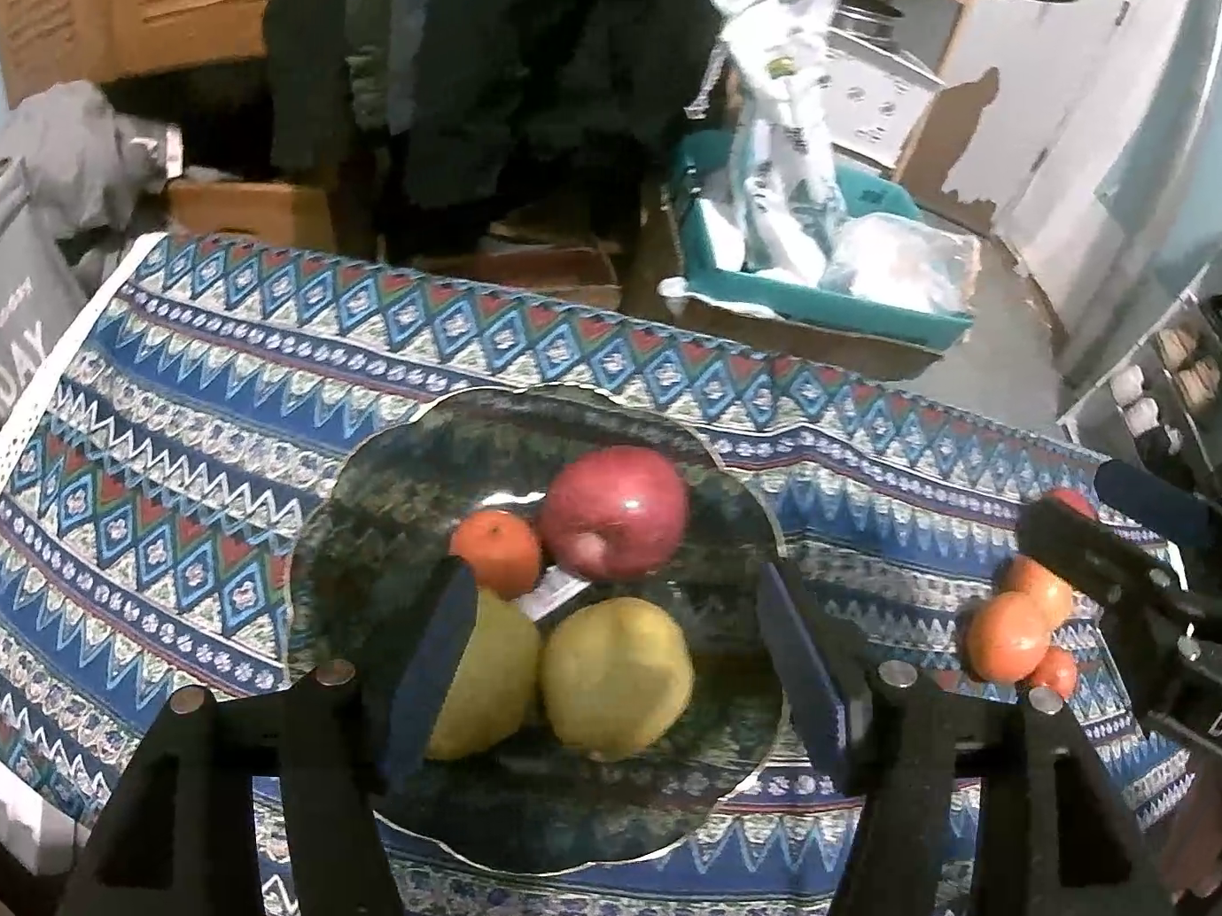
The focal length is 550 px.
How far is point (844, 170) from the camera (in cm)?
64.2
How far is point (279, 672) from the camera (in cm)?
22.1
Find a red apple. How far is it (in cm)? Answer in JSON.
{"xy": [616, 513], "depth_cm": 24.7}
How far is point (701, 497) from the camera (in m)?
0.285
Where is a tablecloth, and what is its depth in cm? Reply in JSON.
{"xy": [175, 429], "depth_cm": 26.9}
